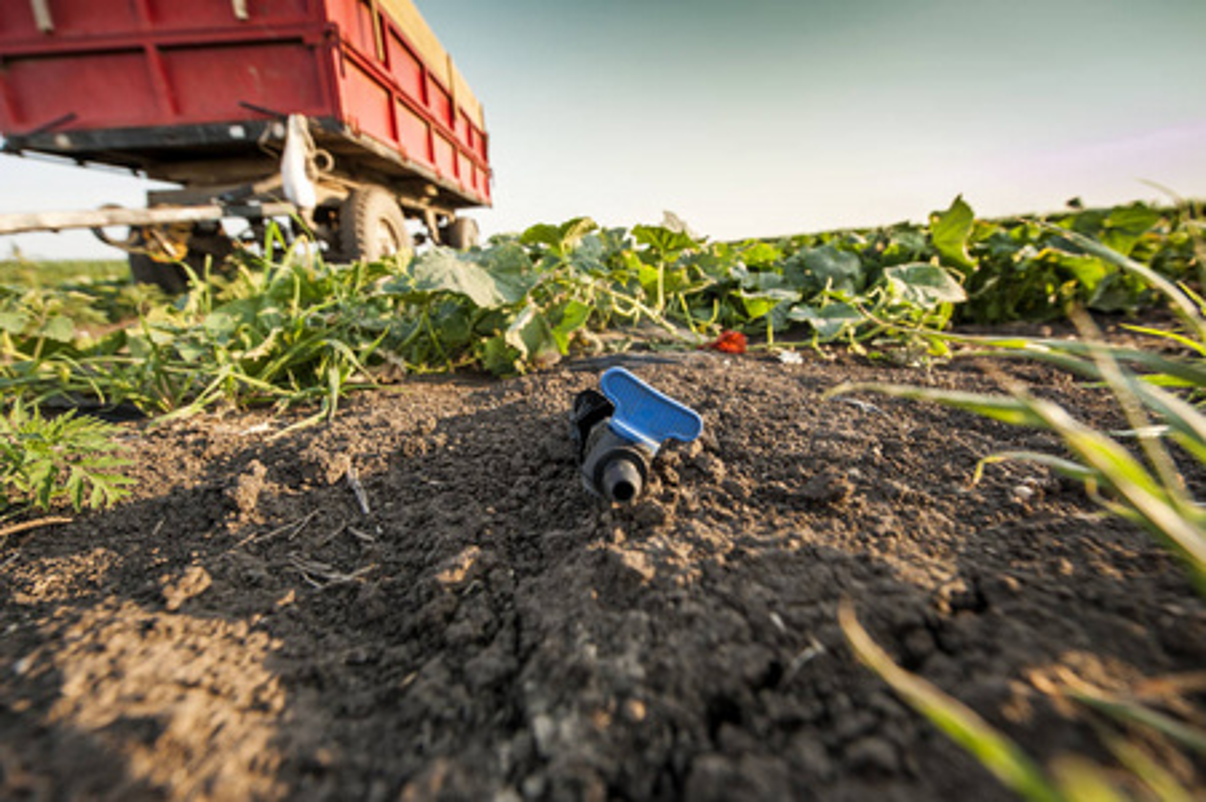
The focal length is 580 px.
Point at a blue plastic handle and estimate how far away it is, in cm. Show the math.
Location: (648, 413)
Edges: (600, 383), (696, 437)
Span in pixels = sqrt((696 - 600)**2 + (437 - 383)**2) = 110 px
Actual span ~ 5.0 cm
Depth = focal length * actual span / span in pixels = 580 * 5.0 / 110 = 26.4 cm
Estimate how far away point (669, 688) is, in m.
0.170
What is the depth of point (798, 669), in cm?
17.2
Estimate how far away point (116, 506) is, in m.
0.294
